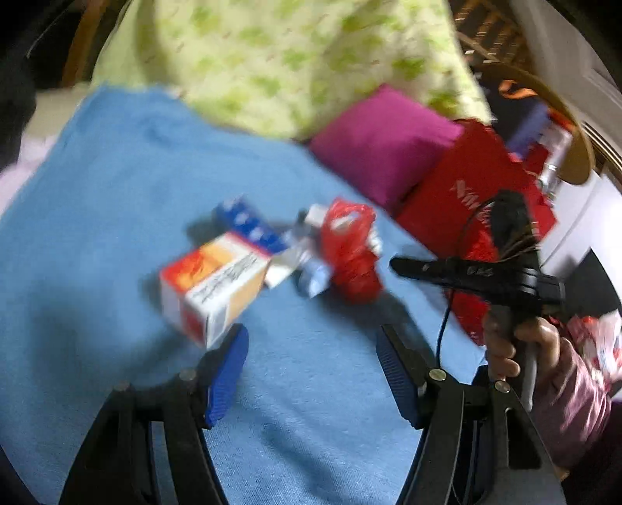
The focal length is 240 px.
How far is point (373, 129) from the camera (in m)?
0.541
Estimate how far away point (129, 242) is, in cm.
18.8
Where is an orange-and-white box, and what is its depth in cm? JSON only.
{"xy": [208, 286], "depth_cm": 14.7}
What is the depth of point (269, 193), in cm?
37.0
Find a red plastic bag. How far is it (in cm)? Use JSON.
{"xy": [348, 222], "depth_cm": 23.6}
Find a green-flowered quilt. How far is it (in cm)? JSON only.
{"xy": [264, 67], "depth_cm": 63.3}
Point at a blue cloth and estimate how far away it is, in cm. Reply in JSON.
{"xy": [128, 188], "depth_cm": 23.3}
